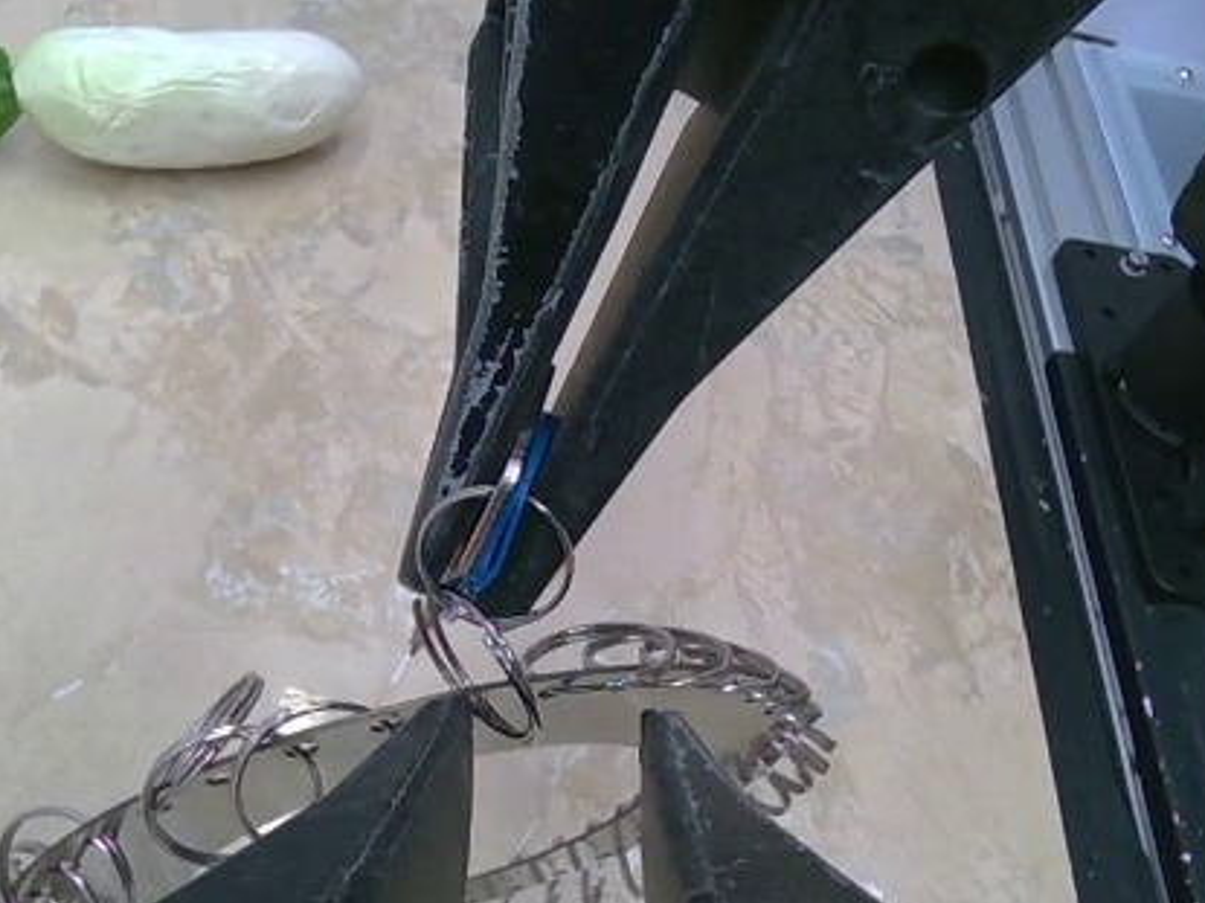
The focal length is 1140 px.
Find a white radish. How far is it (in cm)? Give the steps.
Position in the image: (129, 97)
Endpoints: (18, 97), (358, 97)
Size in pixels = 358 - 18 = 340 px
Real size ≈ 12.7 cm
Depth = focal length * real size / size in pixels = 1140 * 12.7 / 340 = 42.6 cm
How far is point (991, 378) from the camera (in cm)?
50.0
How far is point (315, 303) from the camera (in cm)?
44.0
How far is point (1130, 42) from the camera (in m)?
0.67
